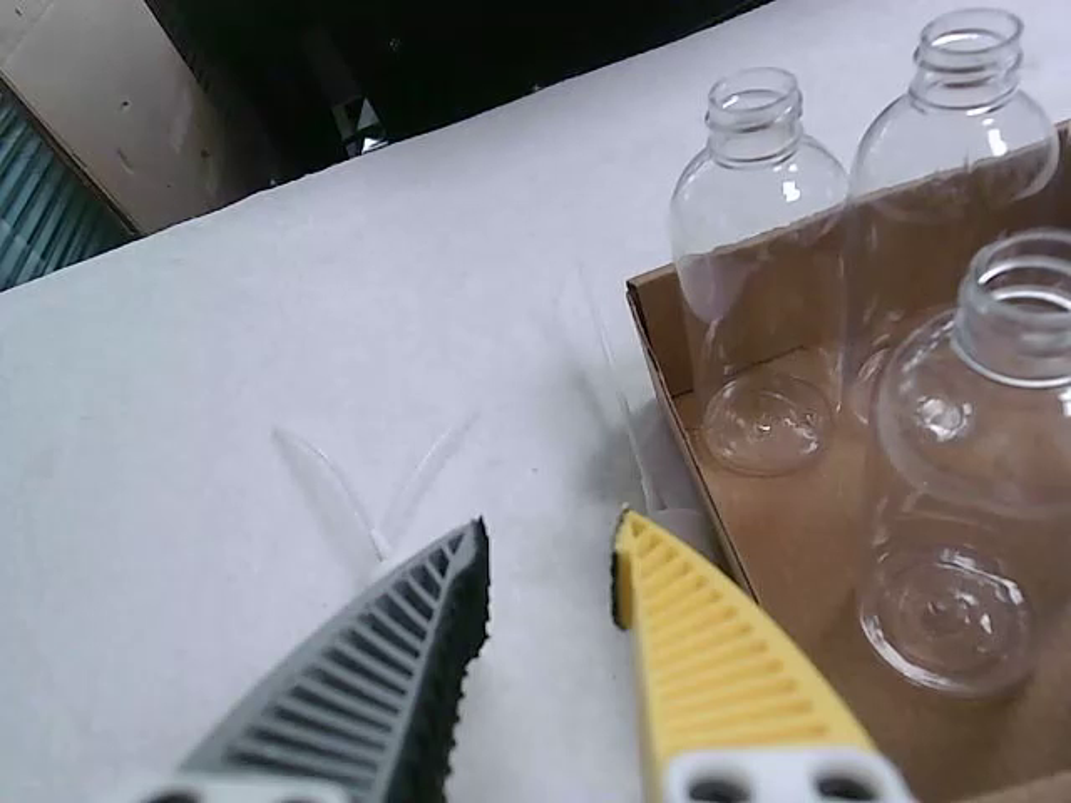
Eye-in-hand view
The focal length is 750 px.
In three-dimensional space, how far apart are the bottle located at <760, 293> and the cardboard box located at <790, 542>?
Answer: 2.9 in.
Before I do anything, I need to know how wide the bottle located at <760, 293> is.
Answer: 1.6 in.
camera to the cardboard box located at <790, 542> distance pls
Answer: 8.4 in.
